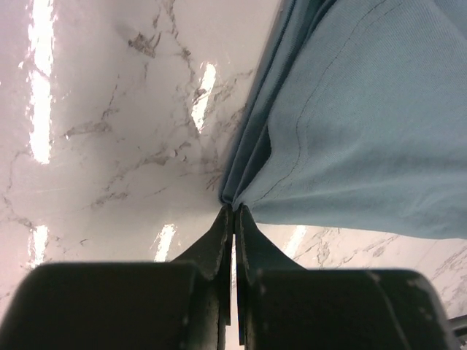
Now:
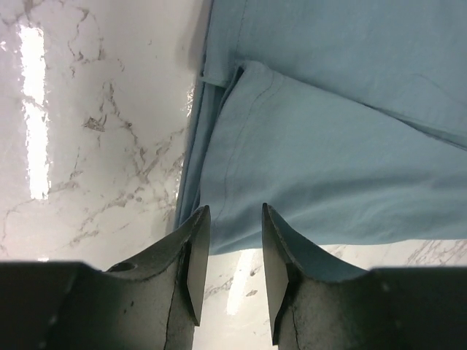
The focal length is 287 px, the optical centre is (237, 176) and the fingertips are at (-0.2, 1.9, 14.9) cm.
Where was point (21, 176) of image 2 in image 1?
[37, 104]
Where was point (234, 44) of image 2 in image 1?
out of view
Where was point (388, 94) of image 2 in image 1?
out of view
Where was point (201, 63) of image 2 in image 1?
out of view
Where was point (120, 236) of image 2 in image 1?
[153, 203]
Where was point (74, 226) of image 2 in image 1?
[98, 183]
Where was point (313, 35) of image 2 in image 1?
out of view
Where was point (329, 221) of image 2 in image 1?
[389, 203]
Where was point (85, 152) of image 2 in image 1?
[125, 83]
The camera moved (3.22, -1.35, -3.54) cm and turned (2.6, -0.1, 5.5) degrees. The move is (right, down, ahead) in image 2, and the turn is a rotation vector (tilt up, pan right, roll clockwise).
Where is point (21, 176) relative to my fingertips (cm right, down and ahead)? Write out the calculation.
In image 1: (37, 104)
Lens distortion: small
Without the rotation = (37, 104) rotated by (-2.6, 0.1, -5.5) degrees = (34, 137)
Shift in y = 137 - 176 = -39 px
Pixels from centre = 137 - 176 = -39 px
Depth = (focal length * move down - pixels from centre * move ahead) / shift = (287 * (-1.35) - (-39) * (-3.54)) / (-39) = (-387.45 - 138.06) / (-39) = -525.51 / (-39) = 13.5 cm
Right of the camera = (x - centre x) * depth / focal length = (21 - 237) * 13.5 / 287 = -10.2 cm
Down from the camera = (y - centre y) * depth / focal length = (176 - 176) * 13.5 / 287 = 0.0 cm
From the fingertips = (right, down, depth) - fingertips = (-10.2, 0.0, 13.5) - (-0.2, 1.9, 14.9) = (-10.0, -1.9, -1.4) cm
If I closed now, would that point be between the fingertips? no
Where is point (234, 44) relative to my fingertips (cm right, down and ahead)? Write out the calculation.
In image 1: out of view, so can't triangulate
Depth ~ 14.5 cm
Right of the camera = (x - centre x) * depth / focal length = (234 - 237) * 14.5 / 287 = -0.2 cm
Down from the camera = (y - centre y) * depth / focal length = (44 - 176) * 14.5 / 287 = -6.7 cm
From the fingertips = (right, down, depth) - fingertips = (-0.2, -6.7, 14.5) - (-0.2, 1.9, 14.9) = (0.0, -8.6, -0.4) cm
If I closed now, would that point be between the fingertips? no
